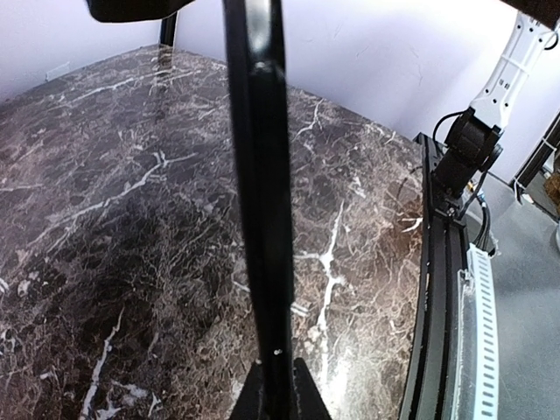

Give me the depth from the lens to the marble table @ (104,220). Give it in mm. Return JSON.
{"result_mm": 265}
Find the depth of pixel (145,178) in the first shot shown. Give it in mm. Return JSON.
{"result_mm": 319}
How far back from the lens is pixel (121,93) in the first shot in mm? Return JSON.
{"result_mm": 445}
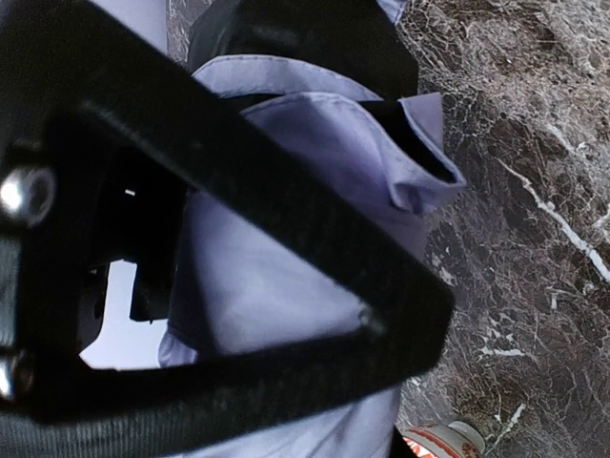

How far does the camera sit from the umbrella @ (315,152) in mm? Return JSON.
{"result_mm": 52}
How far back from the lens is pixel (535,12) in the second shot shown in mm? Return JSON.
{"result_mm": 93}
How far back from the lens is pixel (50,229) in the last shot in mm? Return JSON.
{"result_mm": 33}
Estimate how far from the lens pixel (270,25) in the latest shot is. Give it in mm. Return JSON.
{"result_mm": 56}
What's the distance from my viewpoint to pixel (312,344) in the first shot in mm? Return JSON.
{"result_mm": 232}
